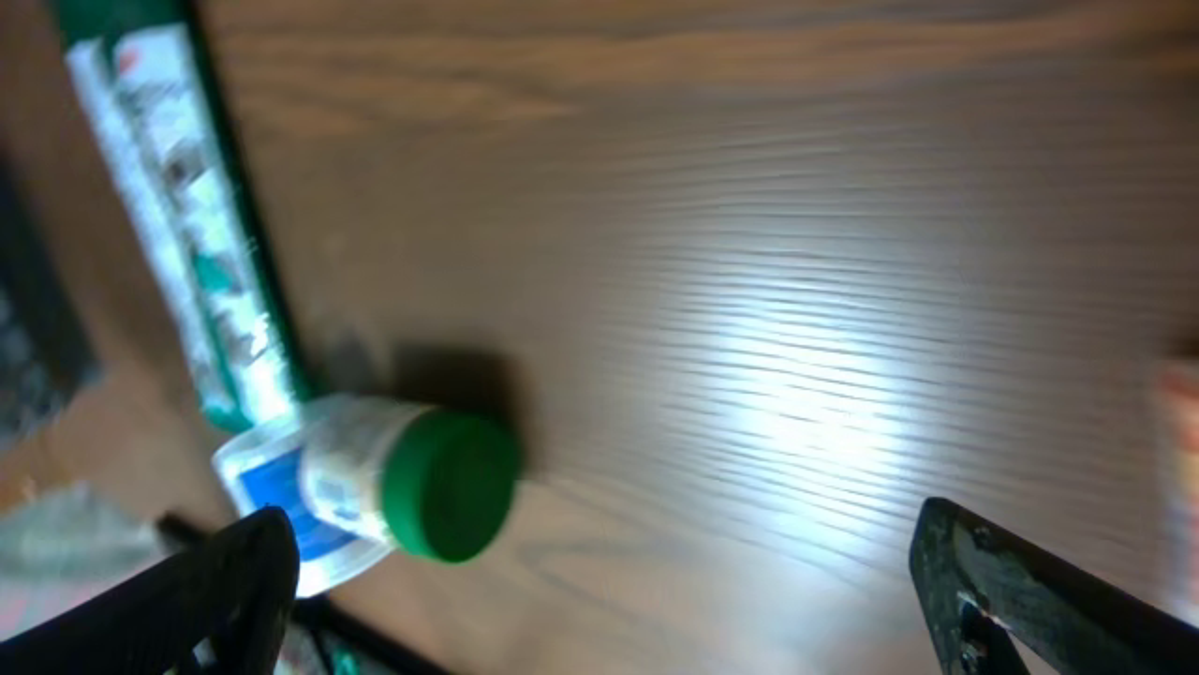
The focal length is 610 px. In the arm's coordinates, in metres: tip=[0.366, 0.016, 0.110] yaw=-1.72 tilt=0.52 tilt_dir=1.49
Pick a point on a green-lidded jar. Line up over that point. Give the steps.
Green-lidded jar: at (409, 465)
Going straight down, the gripper lands at: (792, 297)
Gap right in the picture ≈ -0.133 m
Gap up in the picture ≈ -0.088 m
Picture right, in the arm's axes = (cos(yaw), sin(yaw)) = (cos(-1.72), sin(-1.72)) = (-0.149, -0.989)
Picture up, in the arm's axes = (-sin(yaw), cos(yaw)) = (0.989, -0.149)
Move = gap right × picture right + gap up × picture up = -0.133 × (-0.149, -0.989) + (-0.088) × (0.989, -0.149) = (-0.067, 0.145) m
Goal = tip + move = (0.366, 0.016) + (-0.067, 0.145) = (0.299, 0.161) m
Distance to move = √((-0.067)² + 0.145²) = 0.160 m
Lined up to begin with (within 0.02 m)? 0.160 ≥ 0.02, so no
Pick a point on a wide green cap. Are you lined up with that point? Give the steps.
Wide green cap: at (452, 467)
Going straight down, the gripper lands at: (792, 297)
Gap right in the picture ≈ -0.122 m
Gap up in the picture ≈ -0.093 m
Picture right, in the arm's axes = (cos(yaw), sin(yaw)) = (cos(-1.72), sin(-1.72)) = (-0.149, -0.989)
Picture up, in the arm's axes = (-sin(yaw), cos(yaw)) = (0.989, -0.149)
Move = gap right × picture right + gap up × picture up = -0.122 × (-0.149, -0.989) + (-0.093) × (0.989, -0.149) = (-0.074, 0.135) m
Goal = tip + move = (0.366, 0.016) + (-0.074, 0.135) = (0.292, 0.151) m
Distance to move = √((-0.074)² + 0.135²) = 0.154 m
Lined up (within 0.02 m)? 0.154 ≥ 0.02, so no
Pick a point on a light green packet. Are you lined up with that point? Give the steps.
Light green packet: at (139, 64)
Going straight down, the gripper lands at: (792, 297)
Gap right in the picture ≈ -0.331 m
Gap up in the picture ≈ 0.060 m
Picture right, in the arm's axes = (cos(yaw), sin(yaw)) = (cos(-1.72), sin(-1.72)) = (-0.149, -0.989)
Picture up, in the arm's axes = (-sin(yaw), cos(yaw)) = (0.989, -0.149)
Move = gap right × picture right + gap up × picture up = -0.331 × (-0.149, -0.989) + 0.060 × (0.989, -0.149) = (0.109, 0.318) m
Goal = tip + move = (0.366, 0.016) + (0.109, 0.318) = (0.475, 0.334) m
Distance to move = √(0.109² + 0.318²) = 0.336 m
Lined up (within 0.02 m)? 0.336 ≥ 0.02, so no
